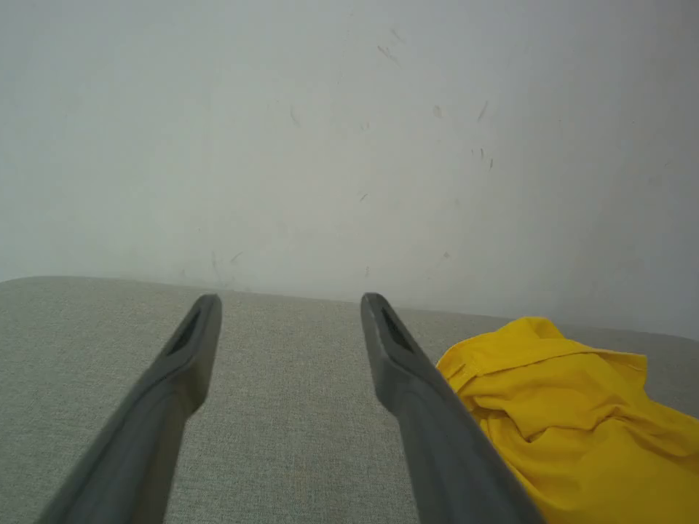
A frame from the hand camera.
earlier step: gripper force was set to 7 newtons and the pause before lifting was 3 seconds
[request] Find the depth of pixel 261,214. (Unit: centimetres)
[reply] 57 cm.
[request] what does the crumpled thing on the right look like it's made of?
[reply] some kind of fabric
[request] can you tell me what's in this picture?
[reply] two dark gripper fingers reach over a greyish textured surface with a crumpled yellow cloth on the right and a scuffed pale wall behind.
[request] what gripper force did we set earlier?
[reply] the gripper force was set to 7 newtons.
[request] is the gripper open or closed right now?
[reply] it's open
